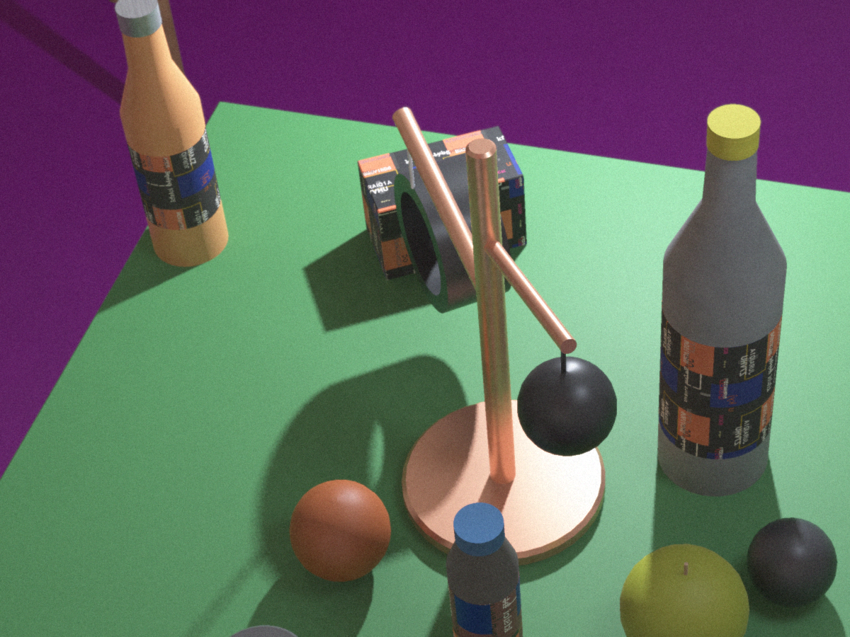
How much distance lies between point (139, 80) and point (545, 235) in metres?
0.338

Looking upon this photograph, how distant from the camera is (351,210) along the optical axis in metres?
1.456

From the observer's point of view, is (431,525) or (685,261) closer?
(685,261)

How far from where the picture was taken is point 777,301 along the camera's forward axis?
111.6 centimetres

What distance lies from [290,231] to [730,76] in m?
1.247

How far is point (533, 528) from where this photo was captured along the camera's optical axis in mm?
1208

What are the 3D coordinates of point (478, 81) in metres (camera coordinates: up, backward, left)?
(0.336, -2.571, -0.076)

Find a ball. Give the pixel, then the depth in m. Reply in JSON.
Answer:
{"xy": [792, 562], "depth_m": 1.129}

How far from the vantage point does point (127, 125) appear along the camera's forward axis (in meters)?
1.333

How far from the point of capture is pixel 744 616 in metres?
1.108

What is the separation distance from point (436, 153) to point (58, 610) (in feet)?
1.465

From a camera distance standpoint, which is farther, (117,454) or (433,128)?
(433,128)

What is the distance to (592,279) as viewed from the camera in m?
1.383

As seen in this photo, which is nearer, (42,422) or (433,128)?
(42,422)

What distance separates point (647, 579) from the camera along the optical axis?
1108 millimetres

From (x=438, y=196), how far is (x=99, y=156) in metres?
1.450

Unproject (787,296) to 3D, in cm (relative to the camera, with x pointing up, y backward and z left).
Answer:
(1.7, -135.6, -27.1)

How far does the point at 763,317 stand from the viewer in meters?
1.113
